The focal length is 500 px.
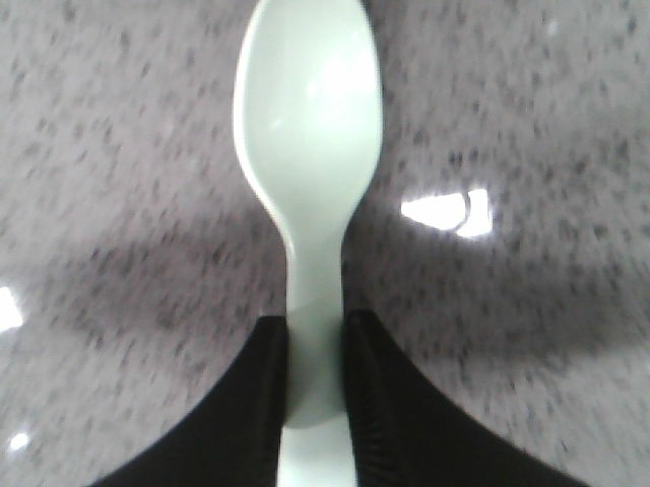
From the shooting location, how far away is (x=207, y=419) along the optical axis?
0.244 feet

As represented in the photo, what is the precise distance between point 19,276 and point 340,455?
0.100m

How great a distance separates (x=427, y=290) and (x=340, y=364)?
32 millimetres

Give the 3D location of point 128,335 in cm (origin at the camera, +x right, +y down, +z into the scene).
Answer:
(-5.3, 3.2, 14.1)

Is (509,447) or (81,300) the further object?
(81,300)

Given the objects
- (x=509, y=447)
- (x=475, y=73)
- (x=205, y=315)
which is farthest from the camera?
(x=205, y=315)

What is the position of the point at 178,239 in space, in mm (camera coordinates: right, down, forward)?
(-37, 5, 135)

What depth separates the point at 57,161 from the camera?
0.132m

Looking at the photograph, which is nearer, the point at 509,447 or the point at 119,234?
the point at 509,447

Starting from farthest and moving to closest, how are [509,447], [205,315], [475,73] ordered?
[205,315] > [475,73] > [509,447]

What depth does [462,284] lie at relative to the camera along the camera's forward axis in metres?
0.129

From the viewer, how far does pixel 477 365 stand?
0.133 m

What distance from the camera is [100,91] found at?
0.127m

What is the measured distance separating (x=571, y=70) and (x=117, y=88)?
0.108 meters

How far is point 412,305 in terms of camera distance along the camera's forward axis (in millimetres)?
131

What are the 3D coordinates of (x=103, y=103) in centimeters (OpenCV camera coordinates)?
(-5.4, -3.0, 12.8)

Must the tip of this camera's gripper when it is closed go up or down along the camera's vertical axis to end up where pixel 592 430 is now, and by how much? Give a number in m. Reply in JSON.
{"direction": "down", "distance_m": 0.025}

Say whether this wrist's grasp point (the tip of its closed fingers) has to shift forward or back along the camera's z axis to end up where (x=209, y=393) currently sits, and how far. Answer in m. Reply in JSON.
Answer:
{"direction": "back", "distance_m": 0.038}

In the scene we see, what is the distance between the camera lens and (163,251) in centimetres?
13.6

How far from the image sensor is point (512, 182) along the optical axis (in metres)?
0.122

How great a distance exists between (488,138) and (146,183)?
8.7 cm

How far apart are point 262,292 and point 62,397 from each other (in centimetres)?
6.9

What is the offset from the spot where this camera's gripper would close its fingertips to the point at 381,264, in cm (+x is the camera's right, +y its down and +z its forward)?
(1.7, -1.9, 0.9)

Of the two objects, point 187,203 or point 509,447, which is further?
point 187,203

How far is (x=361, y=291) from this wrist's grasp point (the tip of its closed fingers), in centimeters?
1.9

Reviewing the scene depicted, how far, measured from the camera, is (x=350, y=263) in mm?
129

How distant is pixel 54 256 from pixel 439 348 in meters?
0.107
